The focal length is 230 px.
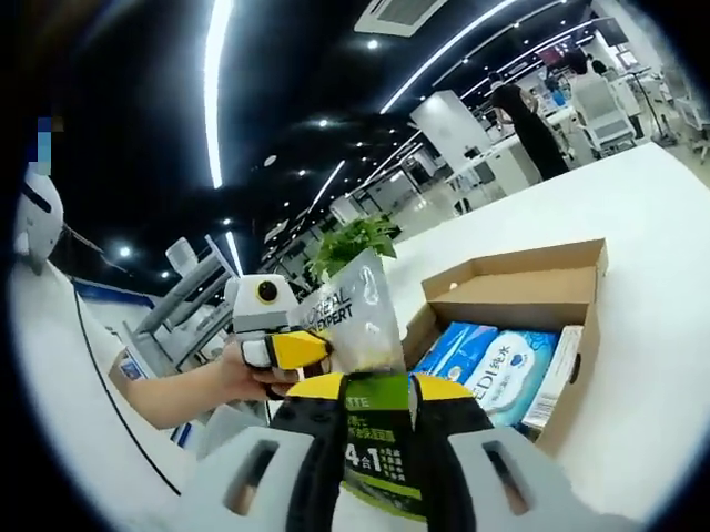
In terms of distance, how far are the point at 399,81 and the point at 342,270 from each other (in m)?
4.52

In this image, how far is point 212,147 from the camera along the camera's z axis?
1.61 metres

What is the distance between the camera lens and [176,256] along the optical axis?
1.90 metres

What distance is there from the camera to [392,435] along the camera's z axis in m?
0.10

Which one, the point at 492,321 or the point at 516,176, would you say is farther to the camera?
the point at 516,176

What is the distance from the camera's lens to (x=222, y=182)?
227.4 centimetres

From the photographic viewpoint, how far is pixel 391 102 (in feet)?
11.71

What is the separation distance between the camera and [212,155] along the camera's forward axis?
67.09 inches

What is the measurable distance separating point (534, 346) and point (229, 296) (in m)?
0.36

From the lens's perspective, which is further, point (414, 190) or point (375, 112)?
point (414, 190)

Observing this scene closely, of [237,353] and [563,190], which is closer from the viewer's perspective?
[237,353]

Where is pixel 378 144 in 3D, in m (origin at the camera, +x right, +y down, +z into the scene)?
(0.123, -3.141, 5.178)

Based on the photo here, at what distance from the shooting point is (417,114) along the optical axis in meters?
4.66

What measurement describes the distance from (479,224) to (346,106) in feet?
11.55

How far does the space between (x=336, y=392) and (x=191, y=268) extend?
9.039ft

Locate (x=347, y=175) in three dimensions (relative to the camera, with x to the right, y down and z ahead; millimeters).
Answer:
(-629, -2313, 5284)

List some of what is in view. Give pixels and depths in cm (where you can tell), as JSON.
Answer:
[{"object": "white table", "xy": [621, 221]}, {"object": "open shoe box", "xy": [521, 290], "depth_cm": 30.0}]

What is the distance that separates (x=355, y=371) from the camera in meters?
0.12
